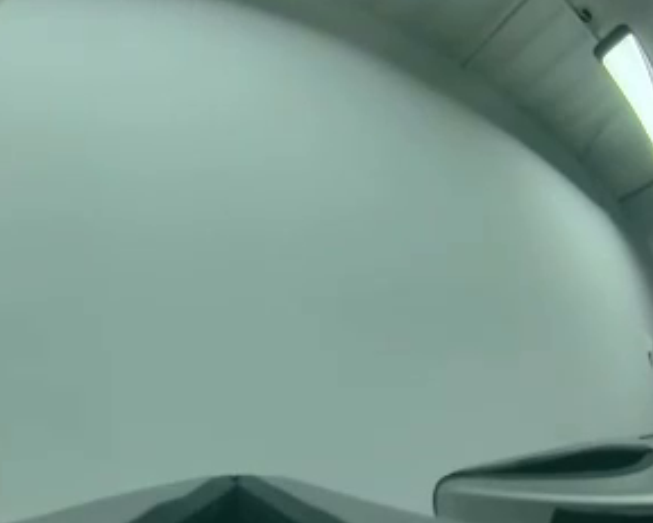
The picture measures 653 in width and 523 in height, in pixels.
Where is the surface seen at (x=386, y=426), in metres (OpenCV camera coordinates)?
(0.090, 0.221, 0.442)

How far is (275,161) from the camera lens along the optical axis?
1.641ft

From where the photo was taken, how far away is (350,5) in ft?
2.70

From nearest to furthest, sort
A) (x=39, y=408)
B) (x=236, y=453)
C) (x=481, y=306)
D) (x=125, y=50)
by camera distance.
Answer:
1. (x=39, y=408)
2. (x=236, y=453)
3. (x=125, y=50)
4. (x=481, y=306)

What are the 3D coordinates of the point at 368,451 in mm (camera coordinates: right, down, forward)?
(65, 246, 416)

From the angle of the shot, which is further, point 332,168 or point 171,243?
point 332,168

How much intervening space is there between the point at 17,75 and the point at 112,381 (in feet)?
1.54

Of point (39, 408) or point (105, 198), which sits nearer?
point (39, 408)

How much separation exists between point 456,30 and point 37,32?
1020 mm

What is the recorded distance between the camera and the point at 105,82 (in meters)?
0.41

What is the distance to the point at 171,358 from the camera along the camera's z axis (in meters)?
0.33

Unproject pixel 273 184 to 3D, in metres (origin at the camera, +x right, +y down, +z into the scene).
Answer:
(-0.072, -0.111, 0.483)

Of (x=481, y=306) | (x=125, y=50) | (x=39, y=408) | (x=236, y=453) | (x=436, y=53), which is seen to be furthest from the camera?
(x=436, y=53)

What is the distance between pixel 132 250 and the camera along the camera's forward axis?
351 mm

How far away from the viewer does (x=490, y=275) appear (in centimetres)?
66.2

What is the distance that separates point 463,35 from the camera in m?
0.93

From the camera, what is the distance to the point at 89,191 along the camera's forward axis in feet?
1.14

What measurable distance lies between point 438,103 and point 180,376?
80.5 centimetres

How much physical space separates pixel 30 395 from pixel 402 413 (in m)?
0.47

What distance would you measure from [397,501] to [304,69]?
2.387ft

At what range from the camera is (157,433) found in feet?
0.97

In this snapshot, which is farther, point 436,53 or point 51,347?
point 436,53

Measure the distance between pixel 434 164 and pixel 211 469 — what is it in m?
0.66
